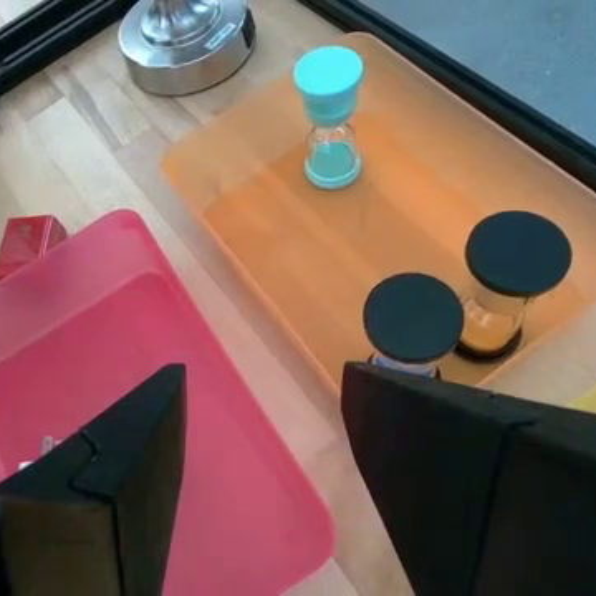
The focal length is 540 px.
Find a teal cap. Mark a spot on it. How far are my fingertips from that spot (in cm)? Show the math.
Where the fingertips would meet: pixel (275, 390), depth ≈ 10.9 cm
Teal cap: pixel (328, 72), depth ≈ 34.5 cm
Ahead = object depth - fingertip depth = 34.5 - 10.9 = 23.6 cm
Right of the fingertips ≈ 5.7 cm
Down from the fingertips ≈ -16.5 cm
Straight-line distance = sqrt(ahead^2 + right^2 + down^2) = sqrt(23.6^2 + 5.7^2 + (-16.5)^2) = 29.4 cm
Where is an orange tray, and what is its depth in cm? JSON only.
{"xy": [313, 242], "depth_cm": 40.4}
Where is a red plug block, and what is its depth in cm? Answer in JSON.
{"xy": [33, 234], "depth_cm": 43.5}
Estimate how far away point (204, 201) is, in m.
0.446
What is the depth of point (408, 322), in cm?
25.6
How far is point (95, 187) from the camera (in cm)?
47.9
